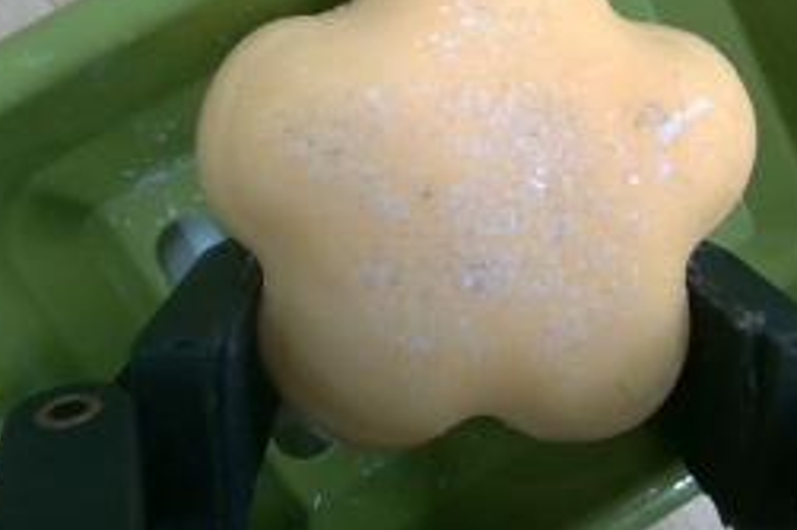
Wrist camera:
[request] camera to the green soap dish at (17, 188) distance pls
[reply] 92mm
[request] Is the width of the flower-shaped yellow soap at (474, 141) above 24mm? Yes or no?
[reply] Yes
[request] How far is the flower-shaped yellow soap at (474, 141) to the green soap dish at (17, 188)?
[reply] 66mm
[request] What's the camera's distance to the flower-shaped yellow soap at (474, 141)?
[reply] 62mm
